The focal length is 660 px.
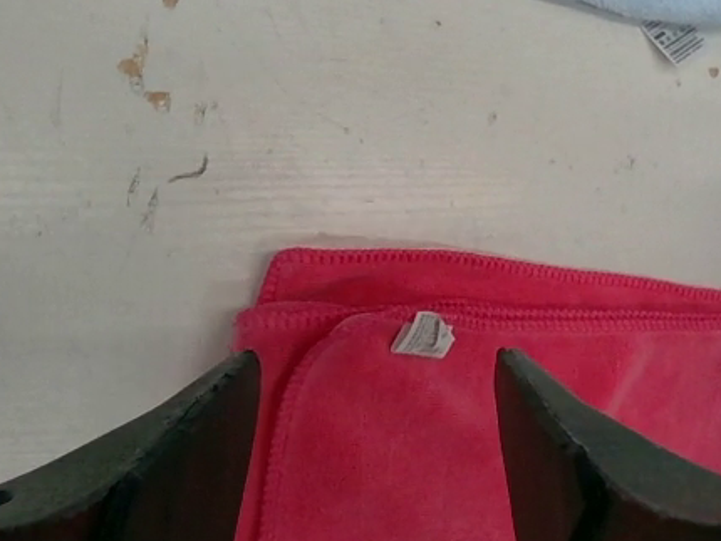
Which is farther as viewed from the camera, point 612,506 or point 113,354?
point 113,354

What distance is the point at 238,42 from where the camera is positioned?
245mm

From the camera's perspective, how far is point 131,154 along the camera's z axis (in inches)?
9.35

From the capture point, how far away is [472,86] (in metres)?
0.27

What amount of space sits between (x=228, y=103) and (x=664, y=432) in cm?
24.3

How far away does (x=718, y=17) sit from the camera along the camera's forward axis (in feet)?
0.94

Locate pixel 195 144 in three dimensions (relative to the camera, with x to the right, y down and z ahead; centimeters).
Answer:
(-6.0, -4.6, 24.3)

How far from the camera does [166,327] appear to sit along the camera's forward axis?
0.801ft

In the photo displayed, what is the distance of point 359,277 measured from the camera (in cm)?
25.4

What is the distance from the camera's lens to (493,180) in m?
0.28

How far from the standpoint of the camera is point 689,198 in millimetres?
309

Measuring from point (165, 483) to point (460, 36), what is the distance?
9.06 inches

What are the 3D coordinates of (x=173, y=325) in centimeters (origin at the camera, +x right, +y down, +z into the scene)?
(-6.8, 2.0, 24.5)

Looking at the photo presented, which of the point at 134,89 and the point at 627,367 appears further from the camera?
the point at 627,367

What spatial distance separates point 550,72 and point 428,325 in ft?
0.43

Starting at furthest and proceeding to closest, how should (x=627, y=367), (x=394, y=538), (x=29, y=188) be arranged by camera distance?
1. (x=627, y=367)
2. (x=394, y=538)
3. (x=29, y=188)

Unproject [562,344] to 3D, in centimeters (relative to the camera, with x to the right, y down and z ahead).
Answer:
(8.8, 3.2, 27.9)

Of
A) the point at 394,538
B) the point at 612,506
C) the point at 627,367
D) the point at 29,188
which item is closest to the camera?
the point at 612,506

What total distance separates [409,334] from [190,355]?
8.1 centimetres

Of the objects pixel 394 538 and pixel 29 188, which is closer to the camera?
pixel 29 188

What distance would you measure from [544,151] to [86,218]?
0.613ft

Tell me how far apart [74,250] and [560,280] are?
0.20m

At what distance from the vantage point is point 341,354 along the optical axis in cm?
24.0
